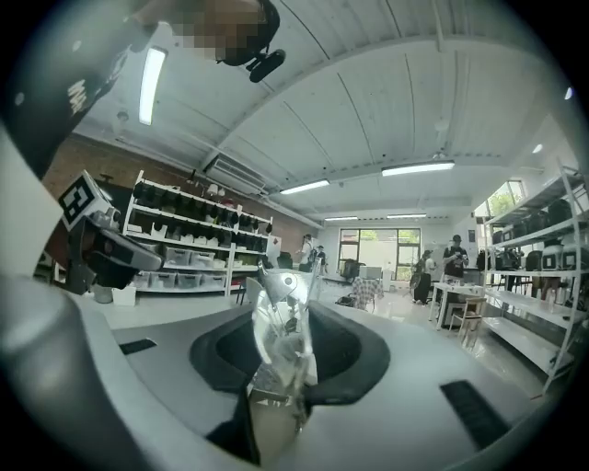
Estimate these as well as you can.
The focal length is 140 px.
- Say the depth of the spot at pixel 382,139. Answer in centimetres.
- About 167.3 centimetres.
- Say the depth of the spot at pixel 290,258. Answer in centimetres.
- About 370.2 centimetres.
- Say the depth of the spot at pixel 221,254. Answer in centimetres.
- About 280.2 centimetres.
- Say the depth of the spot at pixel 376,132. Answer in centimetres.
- About 159.1 centimetres.
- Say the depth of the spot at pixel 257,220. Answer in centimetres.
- About 332.8 centimetres.
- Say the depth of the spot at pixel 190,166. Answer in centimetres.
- About 250.0 centimetres.
